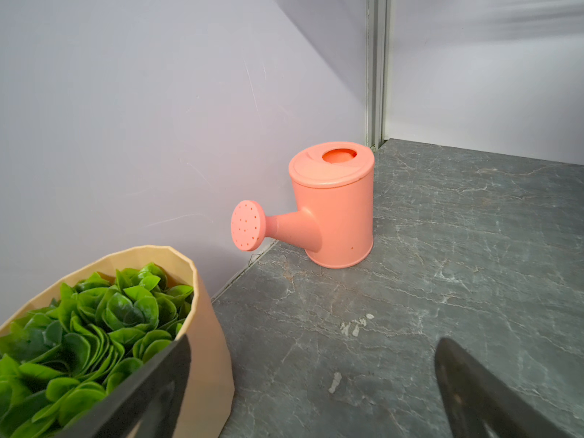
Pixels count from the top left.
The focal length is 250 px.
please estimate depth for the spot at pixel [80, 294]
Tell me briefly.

The depth of the spot at pixel [80, 294] is 17.5 centimeters.

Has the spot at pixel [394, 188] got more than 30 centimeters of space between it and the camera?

yes

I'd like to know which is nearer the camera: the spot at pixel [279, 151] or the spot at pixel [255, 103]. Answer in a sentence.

Checking the spot at pixel [279, 151] against the spot at pixel [255, 103], the one with less depth is the spot at pixel [255, 103].

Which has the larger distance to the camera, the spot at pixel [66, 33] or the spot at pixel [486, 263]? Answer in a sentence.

Of the two, the spot at pixel [66, 33] and the spot at pixel [486, 263], the farther is the spot at pixel [486, 263].

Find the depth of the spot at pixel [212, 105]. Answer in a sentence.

In this image, the depth of the spot at pixel [212, 105] is roughly 29.8 centimeters.

